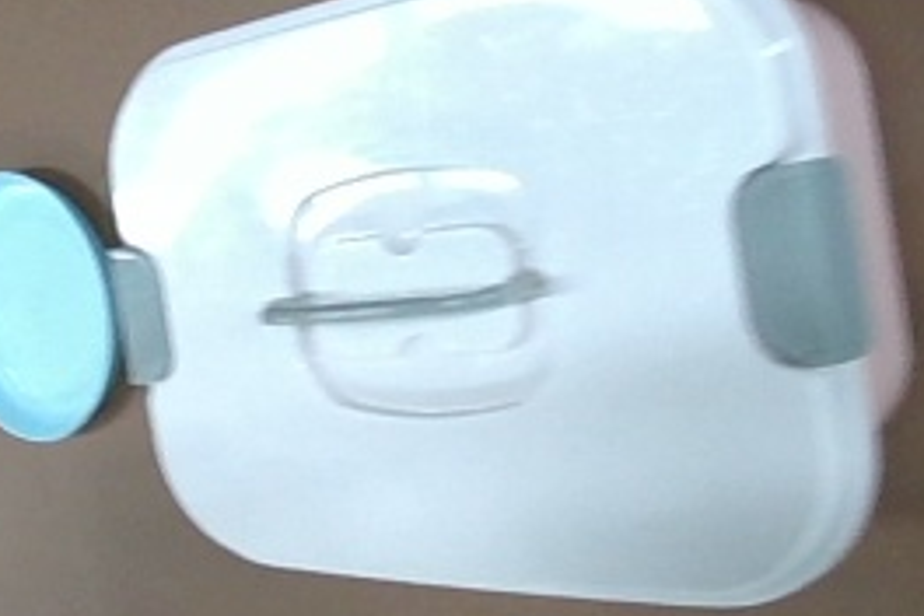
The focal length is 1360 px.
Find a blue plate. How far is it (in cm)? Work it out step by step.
Position in the image: (22, 288)
Endpoints: (7, 174), (42, 438)
Apparent span = sqrt((42 - 7)^2 + (438 - 174)^2) = 266 px
Actual span: about 18.1 cm
Depth = focal length * actual span / apparent span = 1360 * 18.1 / 266 = 92.5 cm
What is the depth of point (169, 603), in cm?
88.5
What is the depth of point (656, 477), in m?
0.474
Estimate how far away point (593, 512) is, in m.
0.493
